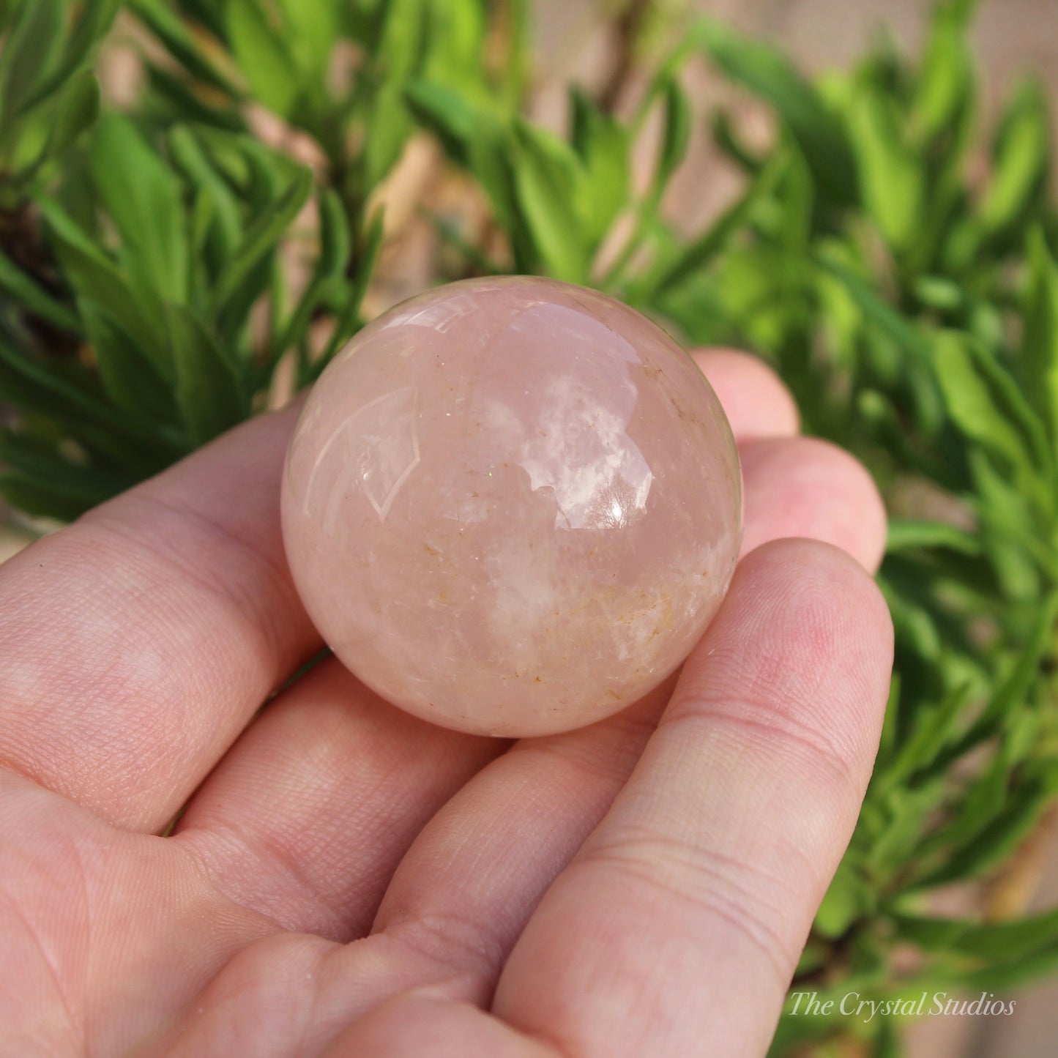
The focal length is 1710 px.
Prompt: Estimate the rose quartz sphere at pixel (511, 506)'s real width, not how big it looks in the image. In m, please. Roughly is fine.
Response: The true width of the rose quartz sphere at pixel (511, 506) is 0.04 m.

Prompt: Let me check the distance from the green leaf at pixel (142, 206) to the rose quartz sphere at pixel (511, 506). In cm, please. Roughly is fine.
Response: Going straight from the green leaf at pixel (142, 206) to the rose quartz sphere at pixel (511, 506) covers 7 cm.

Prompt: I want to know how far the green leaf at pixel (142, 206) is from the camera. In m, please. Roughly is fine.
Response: The range from the camera to the green leaf at pixel (142, 206) is 0.20 m.

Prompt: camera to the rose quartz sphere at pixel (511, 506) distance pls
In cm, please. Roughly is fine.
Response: The estimated depth of the rose quartz sphere at pixel (511, 506) from the camera is 16 cm.

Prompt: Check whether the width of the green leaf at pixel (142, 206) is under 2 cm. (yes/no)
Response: Yes

